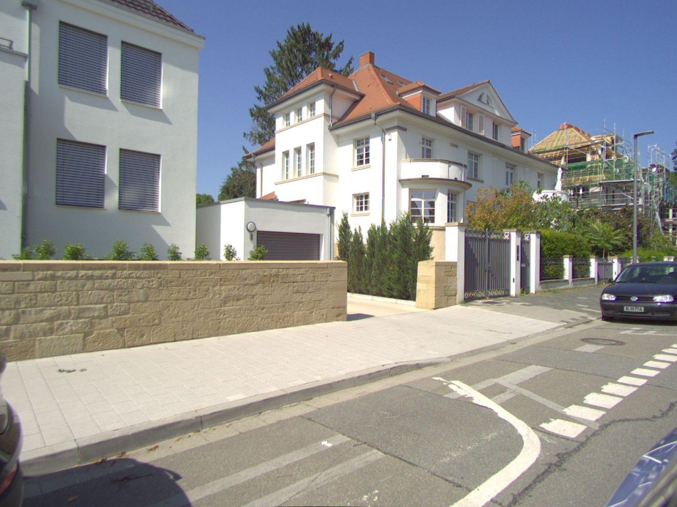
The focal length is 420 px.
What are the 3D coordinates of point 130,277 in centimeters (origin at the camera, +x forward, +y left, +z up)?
(622, 315, -35)

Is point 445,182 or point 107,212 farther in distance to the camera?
point 445,182

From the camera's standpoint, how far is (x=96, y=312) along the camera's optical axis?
5915 millimetres

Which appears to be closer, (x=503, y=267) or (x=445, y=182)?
(x=503, y=267)

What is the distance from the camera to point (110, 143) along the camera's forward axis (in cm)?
1134

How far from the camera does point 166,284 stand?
6590mm

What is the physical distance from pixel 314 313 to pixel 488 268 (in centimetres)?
722

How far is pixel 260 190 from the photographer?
30.6 metres

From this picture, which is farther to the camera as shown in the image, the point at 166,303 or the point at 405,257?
the point at 405,257

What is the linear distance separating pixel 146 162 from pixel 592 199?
40.9 m

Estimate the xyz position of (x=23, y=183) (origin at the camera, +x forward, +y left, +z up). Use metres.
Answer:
(9.99, 7.76, 1.67)

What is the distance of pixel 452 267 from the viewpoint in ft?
39.4

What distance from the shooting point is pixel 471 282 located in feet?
42.8

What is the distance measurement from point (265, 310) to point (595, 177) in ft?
137

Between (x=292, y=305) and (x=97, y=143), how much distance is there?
746cm

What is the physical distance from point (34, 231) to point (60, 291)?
603 cm

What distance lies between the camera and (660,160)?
48897 mm

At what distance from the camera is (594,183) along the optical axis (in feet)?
131

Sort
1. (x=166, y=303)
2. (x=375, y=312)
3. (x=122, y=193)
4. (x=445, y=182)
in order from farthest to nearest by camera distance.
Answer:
(x=445, y=182) > (x=122, y=193) > (x=375, y=312) > (x=166, y=303)

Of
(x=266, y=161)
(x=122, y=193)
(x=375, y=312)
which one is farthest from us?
(x=266, y=161)

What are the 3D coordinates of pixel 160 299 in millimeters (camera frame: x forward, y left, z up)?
(6556, 2821, -701)

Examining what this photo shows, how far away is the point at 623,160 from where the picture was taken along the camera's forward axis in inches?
1569

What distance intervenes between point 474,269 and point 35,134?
1259cm
